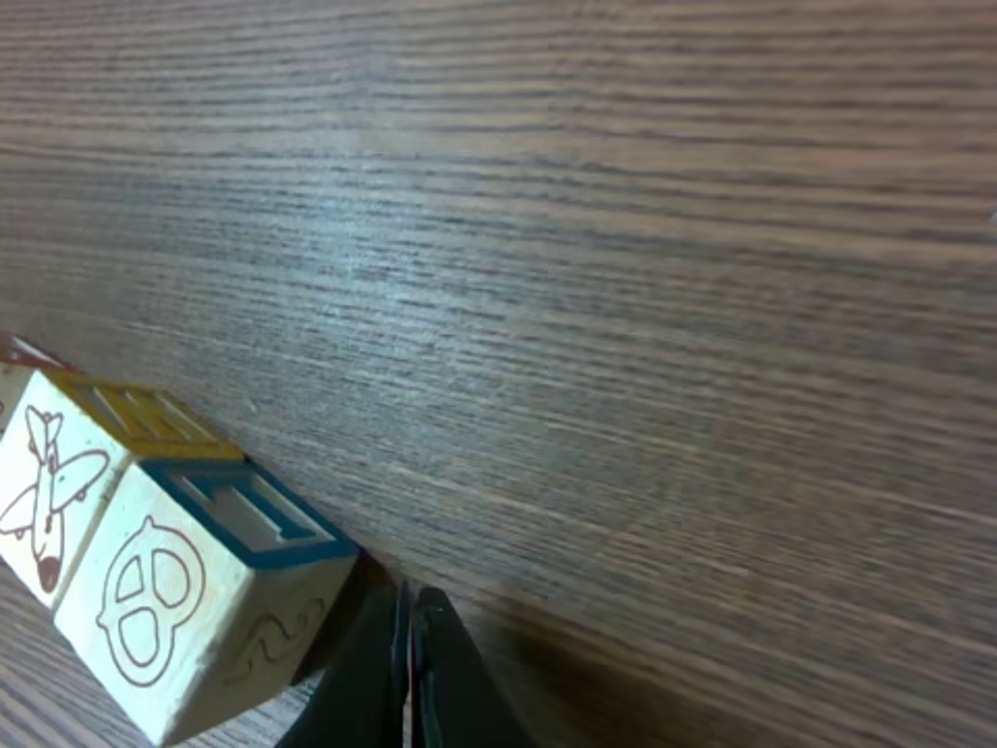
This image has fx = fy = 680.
In this picture, the animal-marked cube located at x=214, y=568 is left of the gripper or right?
Answer:
left
